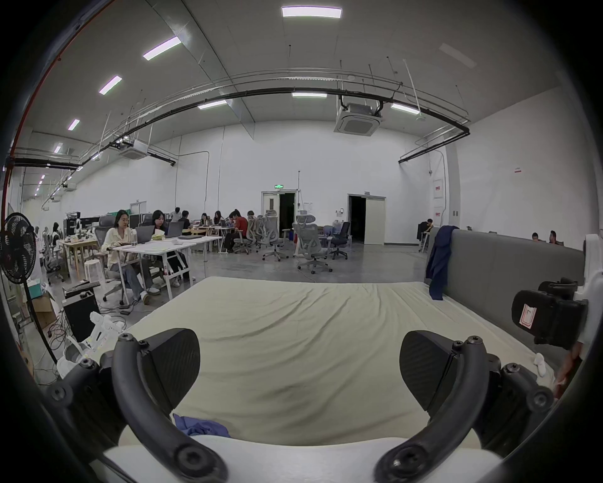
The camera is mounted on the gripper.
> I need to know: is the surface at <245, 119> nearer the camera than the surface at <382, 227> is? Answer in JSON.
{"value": true}
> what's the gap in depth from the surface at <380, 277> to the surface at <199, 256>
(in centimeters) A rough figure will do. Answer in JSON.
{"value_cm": 139}
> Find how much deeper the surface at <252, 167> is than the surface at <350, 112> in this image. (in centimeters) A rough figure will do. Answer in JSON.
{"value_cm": 393}
